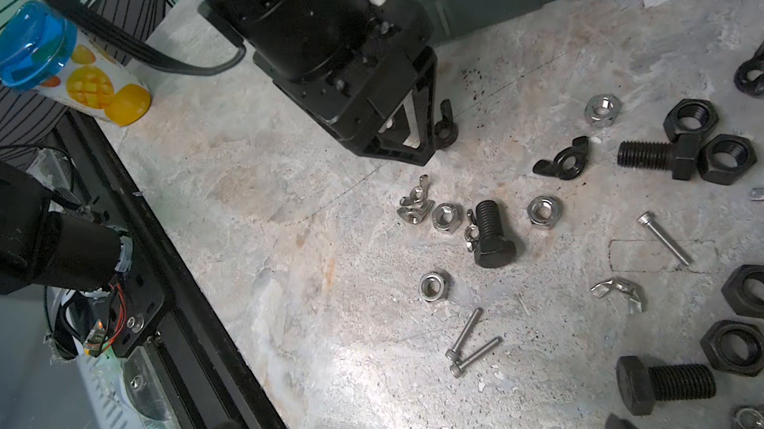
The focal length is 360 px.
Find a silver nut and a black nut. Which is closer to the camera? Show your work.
Silver nut: pixel (605, 106), depth ≈ 25.0 cm
Black nut: pixel (749, 307), depth ≈ 18.4 cm
Compare the depths: 18.4 < 25.0
Closer: black nut
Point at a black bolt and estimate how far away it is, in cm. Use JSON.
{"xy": [677, 381], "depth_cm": 18.4}
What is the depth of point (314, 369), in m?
0.274
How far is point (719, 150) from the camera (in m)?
0.216
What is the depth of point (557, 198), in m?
0.247
